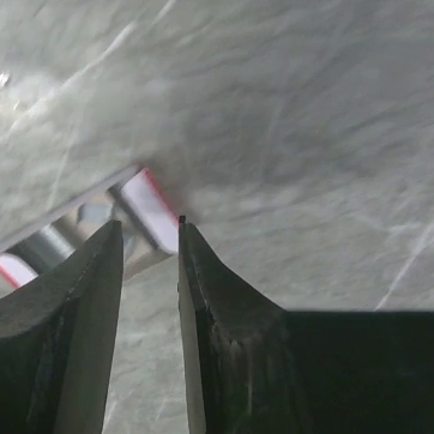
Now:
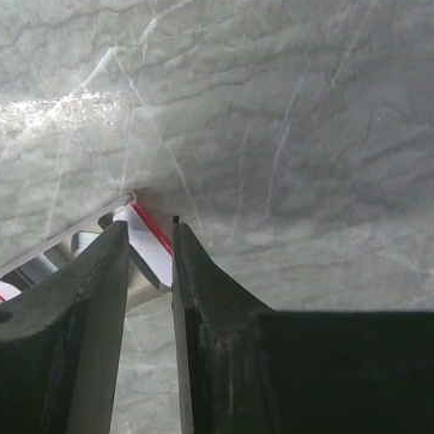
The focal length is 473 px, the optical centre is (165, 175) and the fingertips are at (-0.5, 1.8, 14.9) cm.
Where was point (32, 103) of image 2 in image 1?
[47, 76]
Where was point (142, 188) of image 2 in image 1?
[147, 159]
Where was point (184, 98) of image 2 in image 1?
[193, 74]
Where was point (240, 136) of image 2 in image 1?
[240, 110]
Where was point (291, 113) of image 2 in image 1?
[285, 89]
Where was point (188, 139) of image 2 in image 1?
[194, 112]
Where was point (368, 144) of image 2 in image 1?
[348, 117]
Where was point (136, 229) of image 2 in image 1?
[140, 198]
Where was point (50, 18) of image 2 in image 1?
out of view
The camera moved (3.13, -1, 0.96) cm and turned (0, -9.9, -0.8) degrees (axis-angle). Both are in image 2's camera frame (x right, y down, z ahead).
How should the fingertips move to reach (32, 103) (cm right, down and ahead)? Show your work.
Match in image 1: (47, 76)
Lens distortion: small
Corrected for the turn = (47, 76) rotated by (0, 9.9, 0.8) degrees = (132, 78)
Parallax in x = 132 − 32 = 100 px
Pixels from centre = 132 − 165 = -33 px
Depth = (focal length × move right − pixels from centre × move ahead) ÷ parallax = (473 × 3.13 − (-33) × 0.96) ÷ 100 = (1480.49 − (-31.68)) ÷ 100 = 1512.17 ÷ 100 = 15.1 cm
Right of the camera = (x − centre x) × depth ÷ focal length = (32 − 165) × 15.1 ÷ 473 = -4.2 cm
Down from the camera = (y − centre y) × depth ÷ focal length = (103 − 175) × 15.1 ÷ 473 = -2.3 cm
Offset = (right, down, depth) − fingertips = (-4.2, -2.3, 15.1) − (-0.5, 1.8, 14.9) = (-3.7, -4.1, 0.2) cm
Between the fingers? no
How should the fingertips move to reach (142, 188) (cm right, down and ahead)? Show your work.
Match in image 1: (147, 159)
Lens distortion: small
Corrected for the turn = (147, 159) rotated by (0, 9.9, 0.8) degrees = (229, 159)
Parallax in x = 229 − 142 = 87 px
Pixels from centre = 229 − 165 = 64 px
Depth = (focal length × move right − pixels from centre × move ahead) ÷ parallax = (473 × 3.13 − 64 × 0.96) ÷ 87 = (1480.49 − 61.44) ÷ 87 = 1419.05 ÷ 87 = 16.3 cm
Right of the camera = (x − centre x) × depth ÷ focal length = (142 − 165) × 16.3 ÷ 473 = -0.8 cm
Down from the camera = (y − centre y) × depth ÷ focal length = (188 − 175) × 16.3 ÷ 473 = 0.4 cm
Offset = (right, down, depth) − fingertips = (-0.8, 0.4, 16.3) − (-0.5, 1.8, 14.9) = (-0.3, -1.4, 1.4) cm
Between the fingers? no
